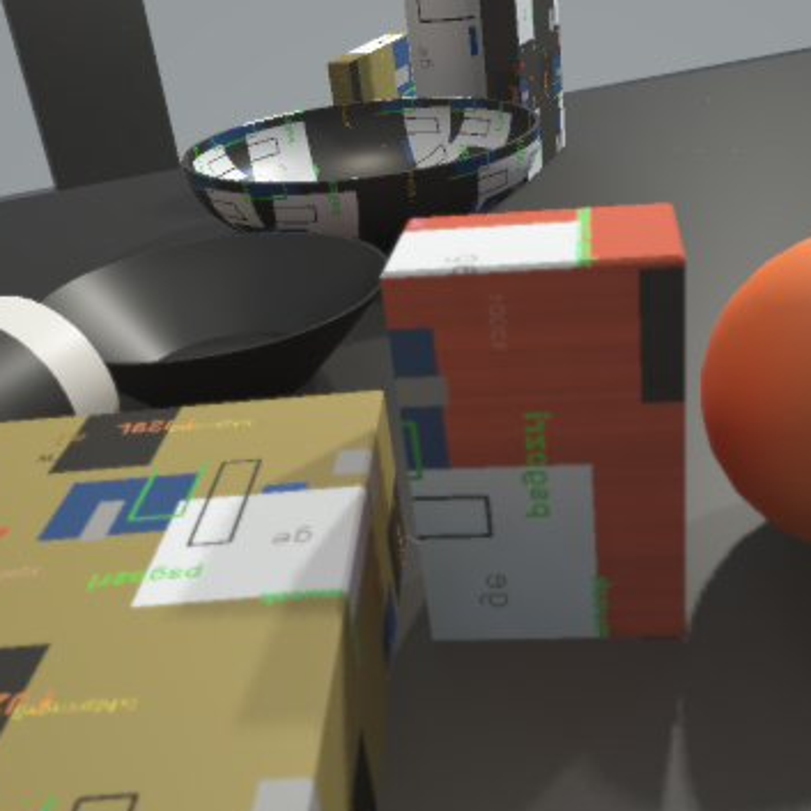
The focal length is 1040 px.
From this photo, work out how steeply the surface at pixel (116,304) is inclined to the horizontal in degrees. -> 48°.
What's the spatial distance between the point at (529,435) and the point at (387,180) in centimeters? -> 21.4 cm.
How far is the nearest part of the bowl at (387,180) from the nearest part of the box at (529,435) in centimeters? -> 17.8 cm.
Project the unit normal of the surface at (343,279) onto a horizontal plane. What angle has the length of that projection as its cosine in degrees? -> 42°.
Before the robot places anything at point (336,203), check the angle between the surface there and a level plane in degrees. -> 78°.
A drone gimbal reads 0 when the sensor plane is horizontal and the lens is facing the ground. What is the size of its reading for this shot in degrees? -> 64°.
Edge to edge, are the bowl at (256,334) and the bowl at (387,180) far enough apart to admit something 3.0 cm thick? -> No.
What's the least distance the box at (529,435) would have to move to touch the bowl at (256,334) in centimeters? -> 7.5 cm.
